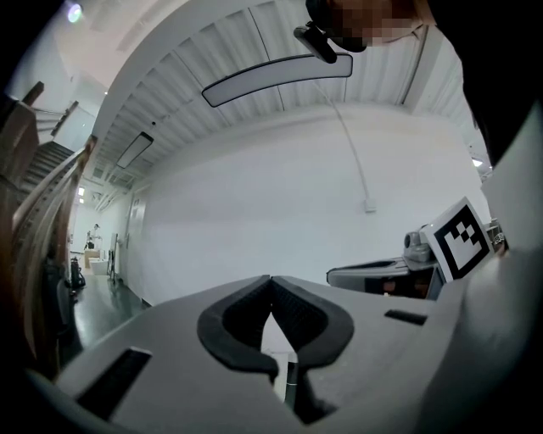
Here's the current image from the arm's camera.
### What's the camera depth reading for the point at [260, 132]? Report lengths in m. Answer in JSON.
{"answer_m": 1.359}

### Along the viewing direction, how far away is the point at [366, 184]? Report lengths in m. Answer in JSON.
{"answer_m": 0.898}

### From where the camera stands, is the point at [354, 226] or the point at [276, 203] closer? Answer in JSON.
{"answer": "point at [354, 226]"}

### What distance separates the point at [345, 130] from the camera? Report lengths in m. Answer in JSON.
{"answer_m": 1.051}

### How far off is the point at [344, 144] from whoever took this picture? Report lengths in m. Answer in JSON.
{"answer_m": 1.027}

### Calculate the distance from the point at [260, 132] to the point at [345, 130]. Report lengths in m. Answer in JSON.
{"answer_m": 0.940}

